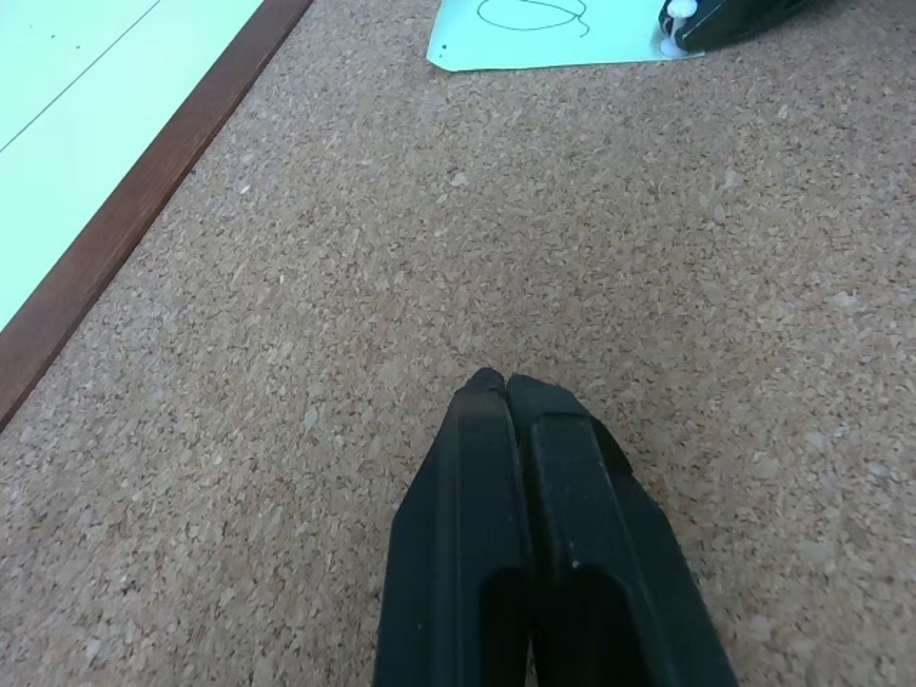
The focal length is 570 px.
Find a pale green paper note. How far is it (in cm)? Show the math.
Position in the image: (478, 35)
Opposite edges: (432, 35), (661, 35)
Span in the image = 661 - 432 = 229 px
Physical span ≈ 6.5 cm
Distance = focal length × physical span / span in the image = 570 × 6.5 / 229 = 16.2 cm
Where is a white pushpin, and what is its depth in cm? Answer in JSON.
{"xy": [673, 50], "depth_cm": 14.5}
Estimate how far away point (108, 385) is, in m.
0.12
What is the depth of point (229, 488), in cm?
10.5
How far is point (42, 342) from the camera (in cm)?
13.1
